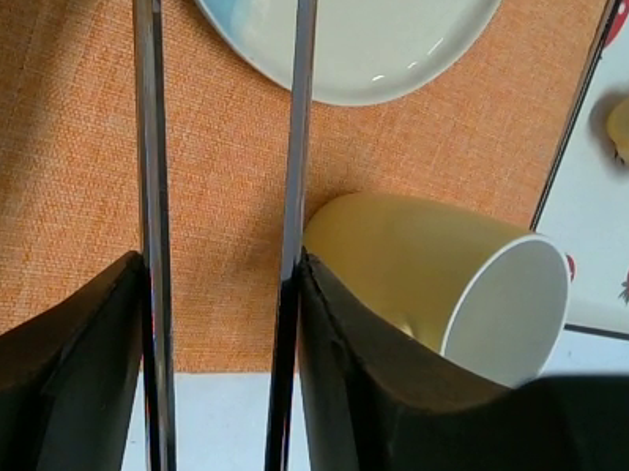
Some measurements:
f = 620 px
Query: What's the approach distance from the fingertips to the yellow cup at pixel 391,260?
Result: About 2.3 in.
Query: Can you tell me the distance from the gripper's fingers to the plate at pixel 391,35?
Result: About 7.3 in.
Query: Which way should the end effector shift to line up with the yellow cup, left or right?
Result: Right.
